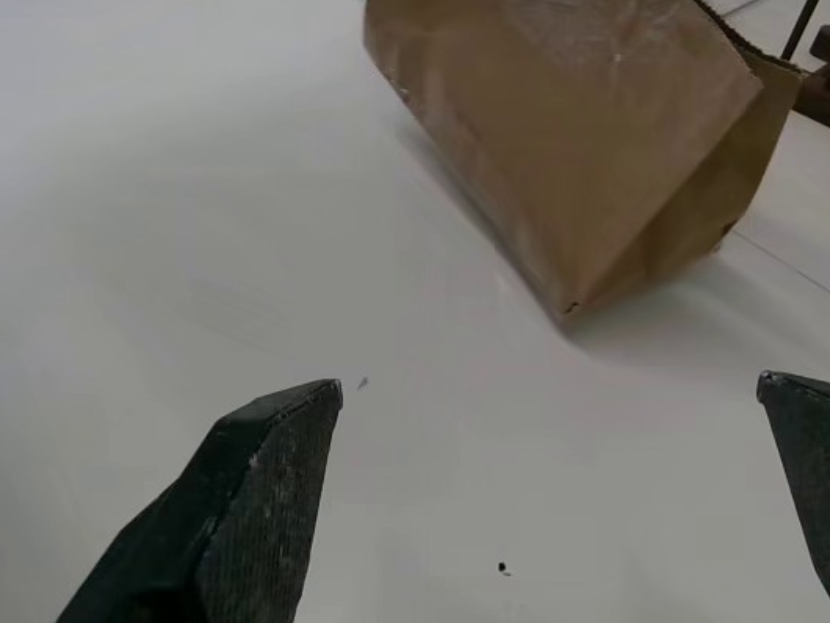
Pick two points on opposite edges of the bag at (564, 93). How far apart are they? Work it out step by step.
Real size: about 12.6 cm
Opposite edges: (456, 170), (696, 1)
Size in pixels = sqrt((696 - 456)^2 + (170 - 1)^2) = 294 px
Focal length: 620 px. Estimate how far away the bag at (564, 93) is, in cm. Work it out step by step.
Depth = focal length * real size / size in pixels = 620 * 12.6 / 294 = 26.6 cm
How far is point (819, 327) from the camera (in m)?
0.307
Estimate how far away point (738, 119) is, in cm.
21.7
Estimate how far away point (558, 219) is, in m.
0.264
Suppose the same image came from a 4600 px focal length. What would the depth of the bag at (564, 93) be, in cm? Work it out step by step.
Depth = focal length * real size / size in pixels = 4600 * 12.6 / 294 = 197.1 cm
